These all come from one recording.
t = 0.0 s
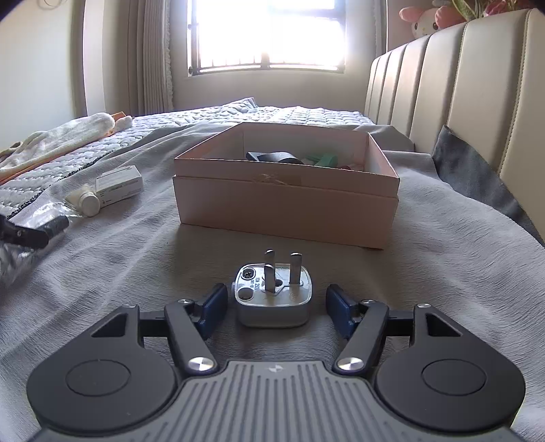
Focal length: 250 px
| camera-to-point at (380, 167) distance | 9.7 in |
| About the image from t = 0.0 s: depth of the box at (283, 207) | 8.3 in |
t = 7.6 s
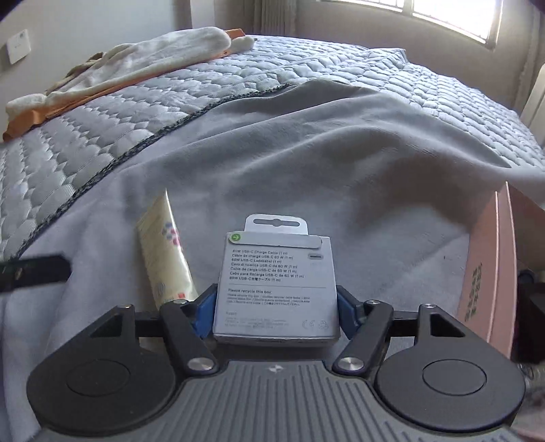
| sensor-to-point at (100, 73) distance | 21.8 in |
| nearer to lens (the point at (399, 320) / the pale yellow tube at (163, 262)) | the point at (399, 320) |
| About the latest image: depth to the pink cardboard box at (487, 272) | 4.9 in |
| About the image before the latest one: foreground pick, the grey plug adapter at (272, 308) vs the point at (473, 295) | the grey plug adapter at (272, 308) |
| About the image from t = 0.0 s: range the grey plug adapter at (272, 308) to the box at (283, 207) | 4.3 in |
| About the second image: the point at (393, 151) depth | 9.1 in |
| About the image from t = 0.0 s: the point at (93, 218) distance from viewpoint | 10.1 in |
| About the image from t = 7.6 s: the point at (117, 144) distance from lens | 12.0 in |
